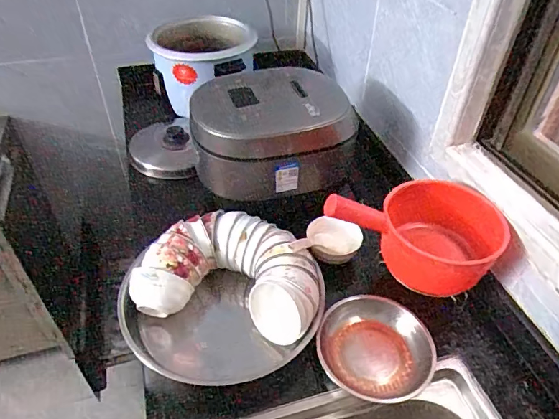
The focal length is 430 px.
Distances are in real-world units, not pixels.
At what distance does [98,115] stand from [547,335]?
137.4 cm

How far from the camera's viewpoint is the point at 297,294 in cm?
66.9

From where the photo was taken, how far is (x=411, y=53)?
922 millimetres

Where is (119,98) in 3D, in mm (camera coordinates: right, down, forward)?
(-524, -364, 1417)

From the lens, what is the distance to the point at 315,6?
1.332 metres

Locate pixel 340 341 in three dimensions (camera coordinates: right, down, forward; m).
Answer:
(0.100, 0.215, 0.706)

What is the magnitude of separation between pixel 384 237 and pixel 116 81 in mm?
1076

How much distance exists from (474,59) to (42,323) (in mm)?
1454

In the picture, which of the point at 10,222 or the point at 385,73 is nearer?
the point at 385,73

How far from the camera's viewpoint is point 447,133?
0.832 meters

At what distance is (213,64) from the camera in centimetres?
110.3

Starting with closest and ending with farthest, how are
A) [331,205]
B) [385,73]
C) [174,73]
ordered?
[331,205]
[385,73]
[174,73]

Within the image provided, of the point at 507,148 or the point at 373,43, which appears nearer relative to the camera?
the point at 507,148

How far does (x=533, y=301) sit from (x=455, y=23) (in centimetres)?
49.8

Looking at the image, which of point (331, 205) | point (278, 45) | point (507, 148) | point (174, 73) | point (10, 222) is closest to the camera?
point (331, 205)

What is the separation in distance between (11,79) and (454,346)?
1.441m

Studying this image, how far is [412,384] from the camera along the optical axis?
0.658 meters

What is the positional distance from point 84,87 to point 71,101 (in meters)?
0.068

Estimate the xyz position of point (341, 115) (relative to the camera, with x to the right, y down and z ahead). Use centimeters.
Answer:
(11.5, -17.5, 80.2)

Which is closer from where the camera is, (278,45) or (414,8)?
(414,8)

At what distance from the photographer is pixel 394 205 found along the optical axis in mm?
791

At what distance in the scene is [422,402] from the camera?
0.677 meters

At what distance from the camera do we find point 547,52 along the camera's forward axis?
0.708 meters
